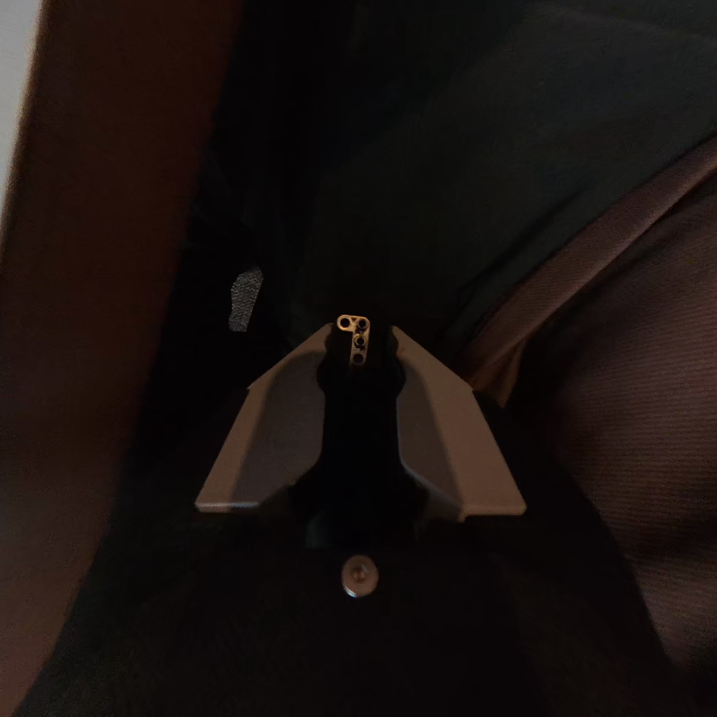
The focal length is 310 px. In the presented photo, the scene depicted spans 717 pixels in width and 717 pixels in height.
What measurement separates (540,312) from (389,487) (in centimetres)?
8.7

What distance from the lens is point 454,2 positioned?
10.6cm

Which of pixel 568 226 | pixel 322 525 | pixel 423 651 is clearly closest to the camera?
pixel 423 651

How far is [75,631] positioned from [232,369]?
129mm

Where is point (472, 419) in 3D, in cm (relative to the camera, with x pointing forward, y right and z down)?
(8.3, 3.1, 1.7)

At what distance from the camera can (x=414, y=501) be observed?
7.1 cm

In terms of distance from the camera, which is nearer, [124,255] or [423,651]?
[423,651]

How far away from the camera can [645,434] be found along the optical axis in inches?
3.04

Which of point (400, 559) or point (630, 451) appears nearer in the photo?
point (400, 559)

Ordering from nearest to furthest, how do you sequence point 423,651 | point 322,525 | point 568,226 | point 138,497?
1. point 423,651
2. point 138,497
3. point 568,226
4. point 322,525

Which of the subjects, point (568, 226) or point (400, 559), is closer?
point (400, 559)

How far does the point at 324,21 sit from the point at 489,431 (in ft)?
0.49

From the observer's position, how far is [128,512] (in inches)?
2.44

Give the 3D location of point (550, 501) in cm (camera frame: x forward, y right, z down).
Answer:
(6.4, 4.0, 3.0)

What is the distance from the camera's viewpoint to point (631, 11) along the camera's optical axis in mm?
94

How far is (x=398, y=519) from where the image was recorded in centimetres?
12.7

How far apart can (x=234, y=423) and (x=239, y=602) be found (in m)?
0.04

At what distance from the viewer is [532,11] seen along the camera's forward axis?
101mm

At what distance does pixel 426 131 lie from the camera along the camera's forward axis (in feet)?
0.37

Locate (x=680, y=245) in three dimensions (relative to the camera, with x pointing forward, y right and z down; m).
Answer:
(0.085, 0.090, -0.031)

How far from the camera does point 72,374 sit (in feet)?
0.21

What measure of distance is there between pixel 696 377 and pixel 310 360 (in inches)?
4.04

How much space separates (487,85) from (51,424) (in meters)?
0.16
